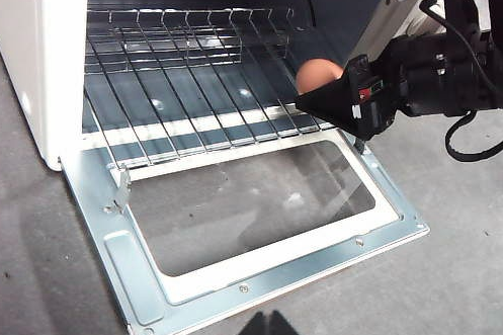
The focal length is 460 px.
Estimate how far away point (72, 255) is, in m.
0.351
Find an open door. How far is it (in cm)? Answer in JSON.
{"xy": [252, 213], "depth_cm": 43.5}
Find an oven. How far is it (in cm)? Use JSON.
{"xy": [27, 60], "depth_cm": 30.5}
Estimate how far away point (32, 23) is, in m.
0.268
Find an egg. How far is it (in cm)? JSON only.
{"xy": [319, 73], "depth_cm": 43.4}
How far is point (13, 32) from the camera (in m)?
0.324
